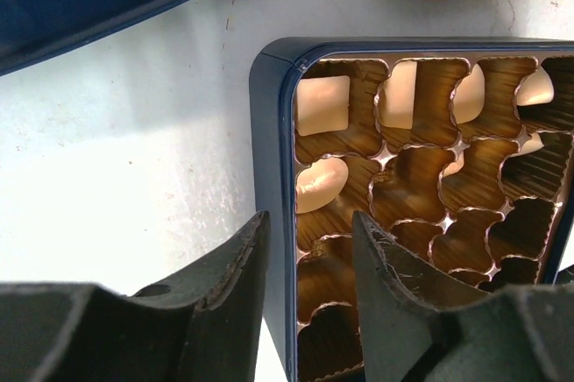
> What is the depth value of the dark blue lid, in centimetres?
14.4 centimetres.
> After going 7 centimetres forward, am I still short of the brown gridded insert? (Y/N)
N.
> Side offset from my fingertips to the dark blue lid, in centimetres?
Left 11.0 centimetres.
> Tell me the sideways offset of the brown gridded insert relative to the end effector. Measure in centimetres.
Right 10.3 centimetres.
